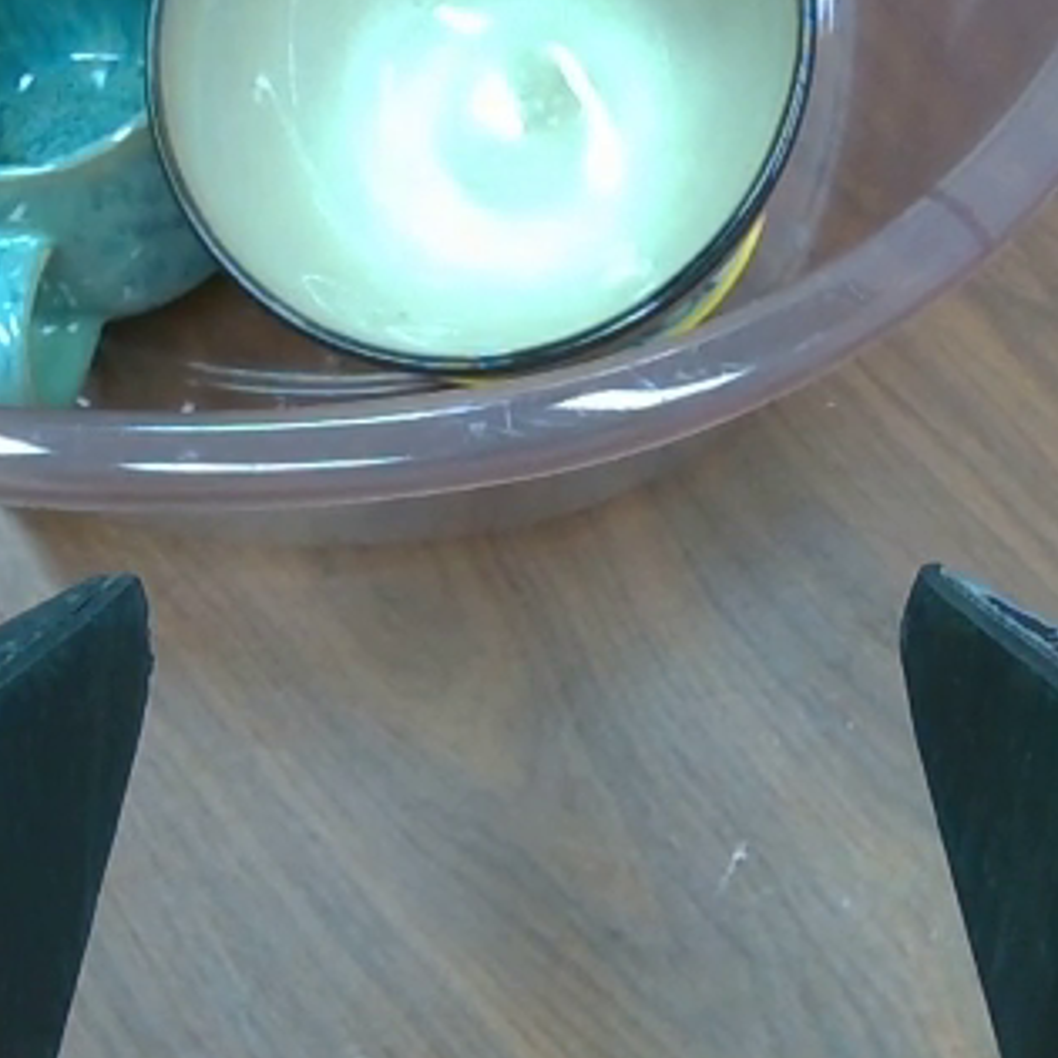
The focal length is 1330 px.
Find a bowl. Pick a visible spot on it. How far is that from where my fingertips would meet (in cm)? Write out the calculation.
Where the fingertips would meet: at (521, 603), depth ≈ 14.9 cm
Bowl: at (481, 35), depth ≈ 30.1 cm
Ahead = object depth - fingertip depth = 30.1 - 14.9 = 15.2 cm
Right of the fingertips ≈ -1.1 cm
Down from the fingertips ≈ -11.1 cm
Distance = √(ahead² + right² + down²) = √(15.2² + (-1.1)² + (-11.1)²) = 18.9 cm
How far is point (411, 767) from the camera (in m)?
0.338
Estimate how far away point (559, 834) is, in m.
0.333
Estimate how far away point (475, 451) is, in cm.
19.8
